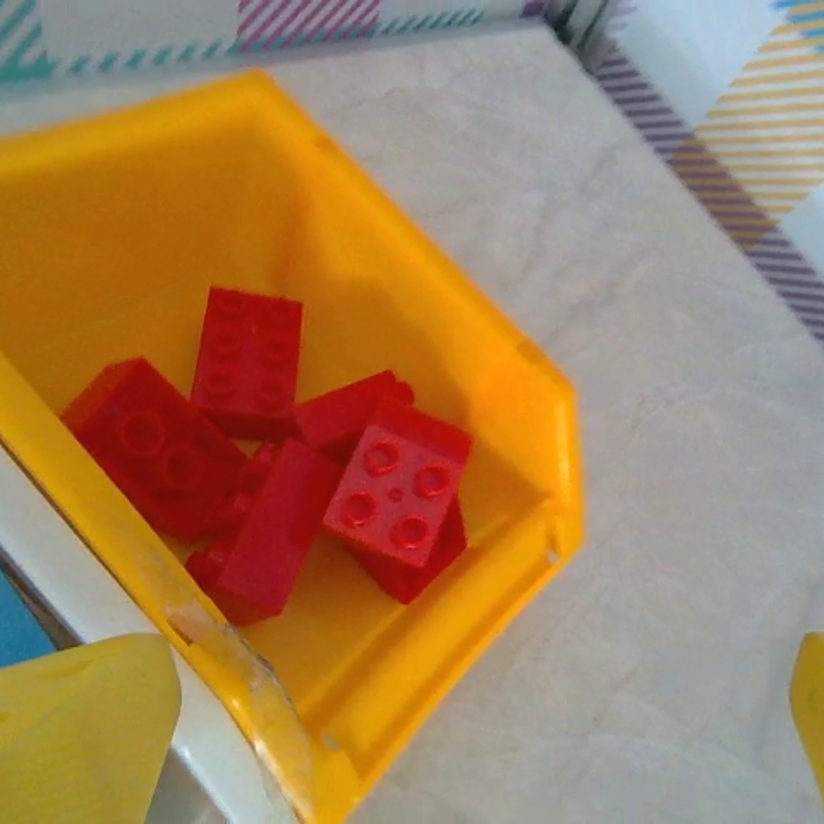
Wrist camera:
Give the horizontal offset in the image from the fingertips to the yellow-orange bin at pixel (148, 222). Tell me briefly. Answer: 9.6 cm to the left, approximately.
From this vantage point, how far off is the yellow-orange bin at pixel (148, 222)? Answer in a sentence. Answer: The camera is 19.3 cm from the yellow-orange bin at pixel (148, 222).
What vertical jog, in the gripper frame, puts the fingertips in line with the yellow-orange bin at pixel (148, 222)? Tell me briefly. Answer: Offset is 3.8 cm up.
